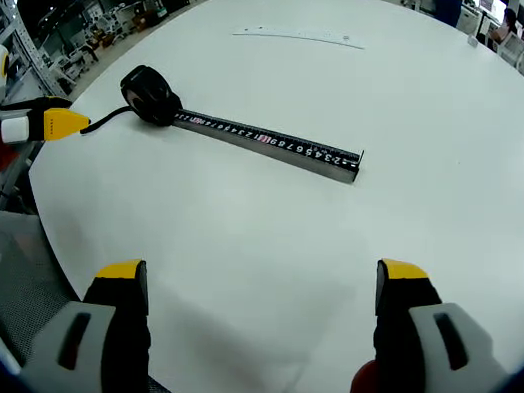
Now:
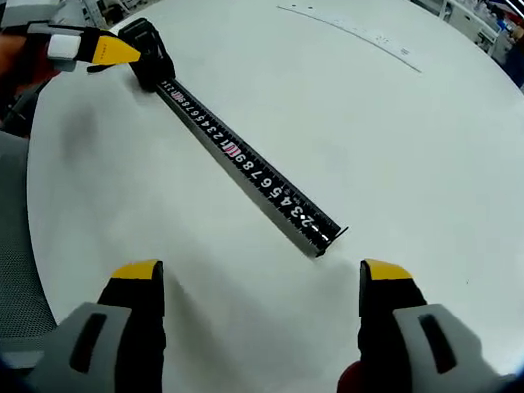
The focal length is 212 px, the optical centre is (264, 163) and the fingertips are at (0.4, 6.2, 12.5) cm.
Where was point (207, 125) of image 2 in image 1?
[235, 131]
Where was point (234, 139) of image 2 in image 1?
[262, 132]
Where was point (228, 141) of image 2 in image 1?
[258, 135]
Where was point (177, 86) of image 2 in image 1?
[190, 114]
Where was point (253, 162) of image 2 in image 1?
[284, 140]
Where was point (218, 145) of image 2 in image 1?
[253, 140]
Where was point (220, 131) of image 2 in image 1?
[248, 131]
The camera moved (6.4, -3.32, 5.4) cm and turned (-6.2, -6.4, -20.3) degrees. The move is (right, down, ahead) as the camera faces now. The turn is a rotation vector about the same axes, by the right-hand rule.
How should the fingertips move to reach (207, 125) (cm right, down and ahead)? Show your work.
Match in image 1: (235, 131)
Lens distortion: small
Without the rotation = (235, 131) rotated by (6.2, 6.4, 20.3) degrees = (275, 104)
Shift in x = 275 − 207 = 68 px
Pixels from centre = 275 − 264 = 11 px
Depth = (focal length × move right − pixels from centre × move ahead) ÷ shift = (212 × 6.4 − 11 × 5.4) ÷ 68 = (1356.8 − 59.4) ÷ 68 = 1297.4 ÷ 68 = 19.1 cm
Right of the camera ≈ -5.3 cm
Down from the camera ≈ -3.5 cm
Offset = (right, down, depth) − fingertips = (-5.3, -3.5, 19.1) − (0.4, 6.2, 12.5) = (-5.7, -9.7, 6.6) cm
Is that point where the fingertips would close? no
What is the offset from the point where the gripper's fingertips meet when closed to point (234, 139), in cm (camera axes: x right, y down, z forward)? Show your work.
Match in image 1: (262, 132)
Lens distortion: small
Without the rotation = (262, 132) rotated by (6.2, 6.4, 20.3) degrees = (301, 114)
Shift in x = 301 − 234 = 67 px
Pixels from centre = 301 − 264 = 37 px
Depth = (focal length × move right − pixels from centre × move ahead) ÷ shift = (212 × 6.4 − 37 × 5.4) ÷ 67 = (1356.8 − 199.8) ÷ 67 = 1157 ÷ 67 = 17.3 cm
Right of the camera = (x − centre x) × depth ÷ focal length = (234 − 264) × 17.3 ÷ 212 = -2.4 cm
Down from the camera = (y − centre y) × depth ÷ focal length = (139 − 163) × 17.3 ÷ 212 = -2.0 cm
Offset = (right, down, depth) − fingertips = (-2.4, -2.0, 17.3) − (0.4, 6.2, 12.5) = (-2.8, -8.2, 4.8) cm
Is that point where the fingertips would close? no
